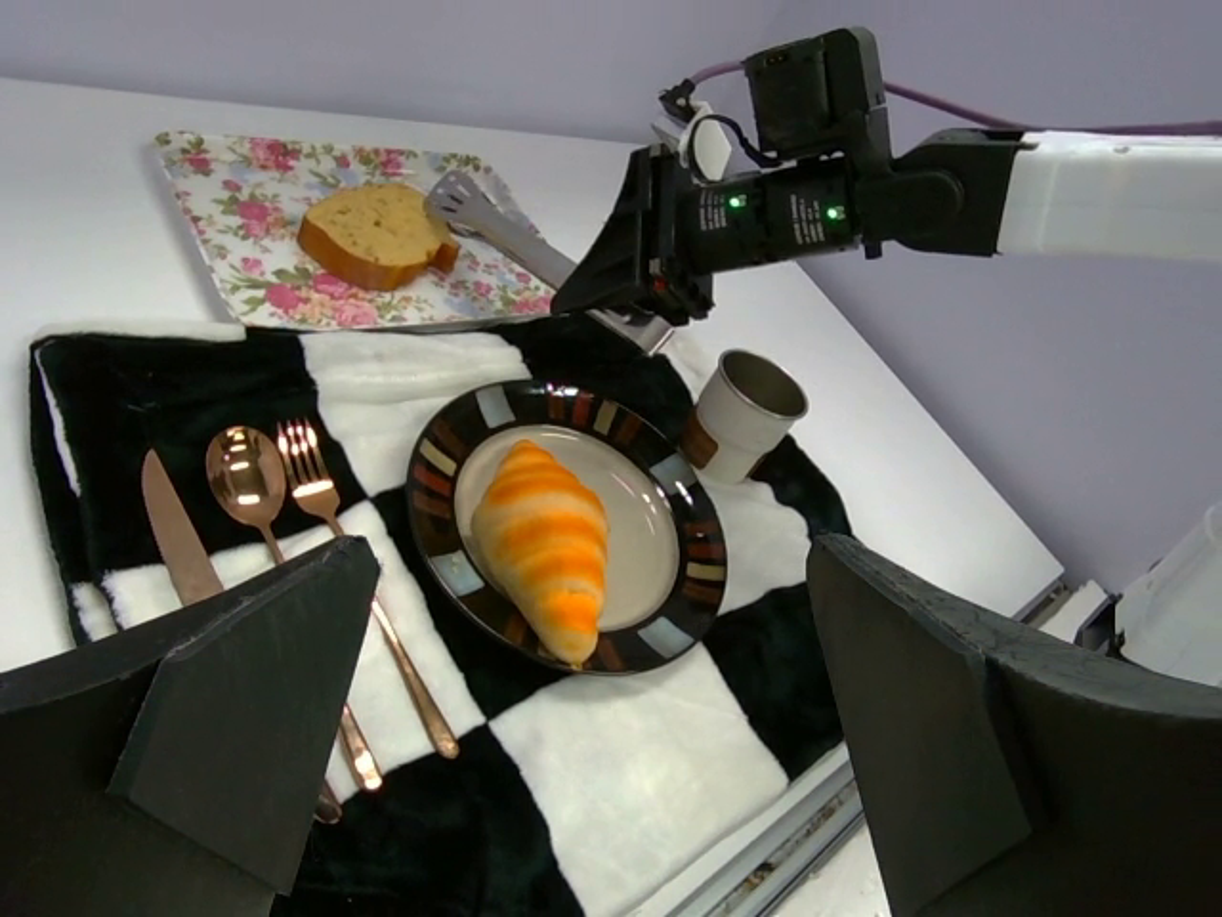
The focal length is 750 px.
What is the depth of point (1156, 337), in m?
0.70
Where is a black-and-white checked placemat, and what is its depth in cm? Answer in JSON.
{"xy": [587, 788], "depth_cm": 39.2}
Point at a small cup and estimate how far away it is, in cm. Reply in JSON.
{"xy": [749, 405], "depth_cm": 53.6}
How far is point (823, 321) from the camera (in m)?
0.87
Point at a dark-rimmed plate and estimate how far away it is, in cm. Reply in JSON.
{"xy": [663, 530], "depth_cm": 52.3}
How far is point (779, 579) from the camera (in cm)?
55.6
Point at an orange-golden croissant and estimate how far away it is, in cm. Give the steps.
Location: (537, 524)
Edge pixels: (497, 472), (601, 611)
Apparent span = sqrt((601 - 497)**2 + (611 - 472)**2) = 174 px
Physical span ~ 10.5 cm
Distance = focal length * physical span / apparent span = 750 * 10.5 / 174 = 45.3 cm
